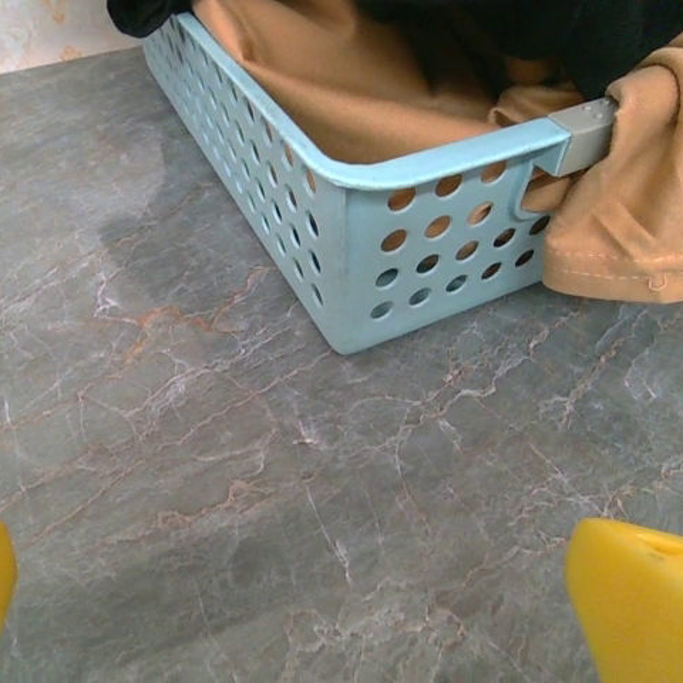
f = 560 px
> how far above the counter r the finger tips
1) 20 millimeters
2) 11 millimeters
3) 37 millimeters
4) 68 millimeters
4)
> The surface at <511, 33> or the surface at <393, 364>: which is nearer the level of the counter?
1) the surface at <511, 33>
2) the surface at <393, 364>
2)
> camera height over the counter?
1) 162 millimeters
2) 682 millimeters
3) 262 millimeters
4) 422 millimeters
1)
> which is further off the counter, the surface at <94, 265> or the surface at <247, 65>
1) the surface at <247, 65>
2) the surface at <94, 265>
1)
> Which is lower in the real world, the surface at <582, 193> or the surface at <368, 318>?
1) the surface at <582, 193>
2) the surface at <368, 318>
2)
